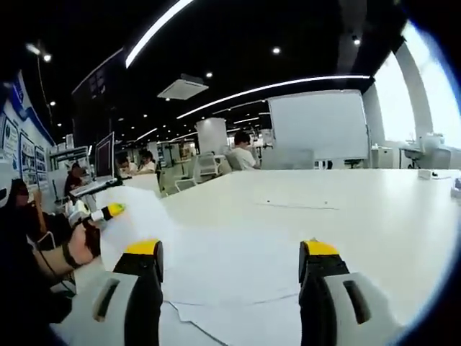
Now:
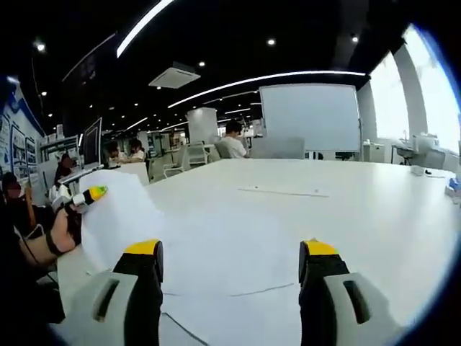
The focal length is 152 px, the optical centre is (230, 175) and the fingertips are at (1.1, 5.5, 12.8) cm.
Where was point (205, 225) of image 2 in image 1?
[221, 240]
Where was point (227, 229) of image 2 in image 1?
[242, 243]
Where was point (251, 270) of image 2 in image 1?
[262, 281]
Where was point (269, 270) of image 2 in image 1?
[277, 279]
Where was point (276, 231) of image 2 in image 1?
[287, 243]
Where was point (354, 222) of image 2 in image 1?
[361, 232]
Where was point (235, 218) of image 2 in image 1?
[249, 232]
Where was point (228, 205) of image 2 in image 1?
[242, 220]
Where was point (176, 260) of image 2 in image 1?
[191, 272]
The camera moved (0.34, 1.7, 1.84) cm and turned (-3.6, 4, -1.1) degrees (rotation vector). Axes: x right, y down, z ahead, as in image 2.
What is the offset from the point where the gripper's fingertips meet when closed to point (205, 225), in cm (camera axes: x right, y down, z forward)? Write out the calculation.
Match in image 1: (221, 240)
Lens distortion: small
With the camera's turn undone = (221, 240) rotated by (3.6, -4, 1.1) degrees = (209, 229)
Parallax in x = 209 − 205 = 4 px, too small to triangulate
Depth by eye ≈ 30.1 cm
Right of the camera ≈ -5.3 cm
Down from the camera ≈ 10.6 cm
From the fingertips = (right, down, depth) − fingertips = (-5.3, 10.6, 30.1) − (1.1, 5.5, 12.8) = (-6.4, 5.1, 17.3) cm
Between the fingers? no
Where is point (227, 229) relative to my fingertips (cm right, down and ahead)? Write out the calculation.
Match in image 1: (242, 243)
Lens distortion: small
With the camera's turn undone = (242, 243) rotated by (3.6, -4, 1.1) degrees = (230, 232)
Parallax in x = 230 − 227 = 3 px, too small to triangulate
Depth by eye ≈ 28.3 cm
Right of the camera ≈ -0.6 cm
Down from the camera ≈ 10.6 cm
From the fingertips = (right, down, depth) − fingertips = (-0.6, 10.6, 28.3) − (1.1, 5.5, 12.8) = (-1.7, 5.1, 15.5) cm
Between the fingers? no
